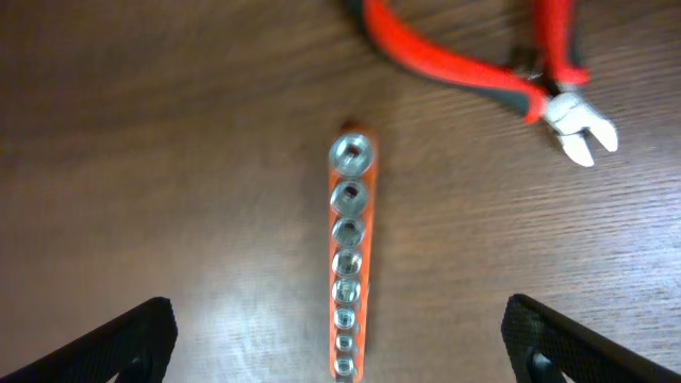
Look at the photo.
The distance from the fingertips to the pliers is 0.102 metres.
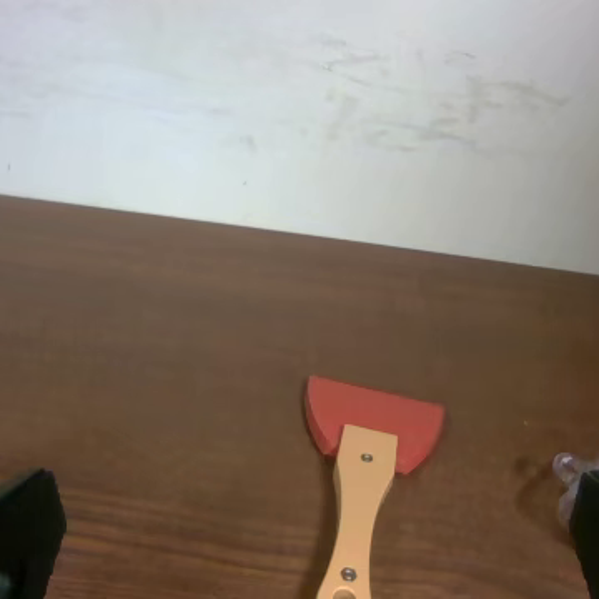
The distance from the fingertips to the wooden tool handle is 0.239 metres.
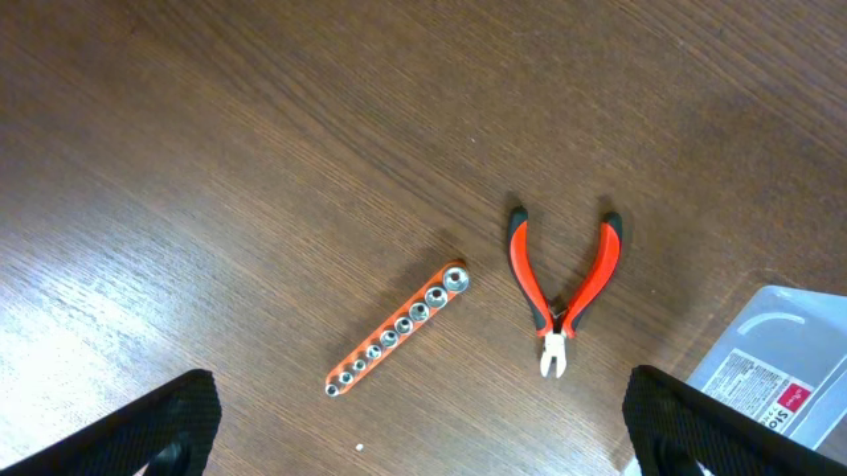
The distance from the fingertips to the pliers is 0.199 metres.
